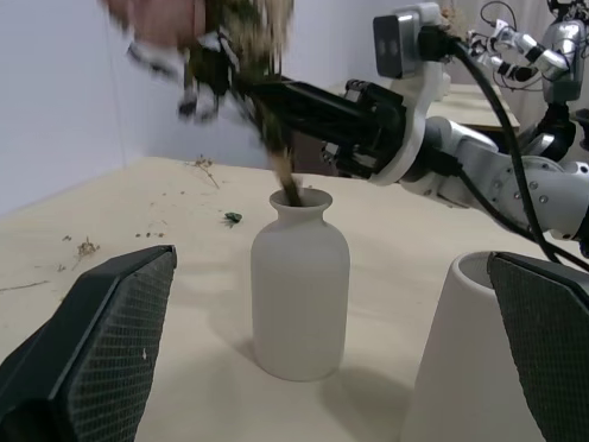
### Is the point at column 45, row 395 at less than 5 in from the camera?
Yes

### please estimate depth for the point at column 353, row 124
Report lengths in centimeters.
28.6

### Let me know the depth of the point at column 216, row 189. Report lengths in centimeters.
72.8

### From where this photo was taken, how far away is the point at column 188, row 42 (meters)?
0.277

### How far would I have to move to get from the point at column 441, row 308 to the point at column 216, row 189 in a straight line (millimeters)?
547

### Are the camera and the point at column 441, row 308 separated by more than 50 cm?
No

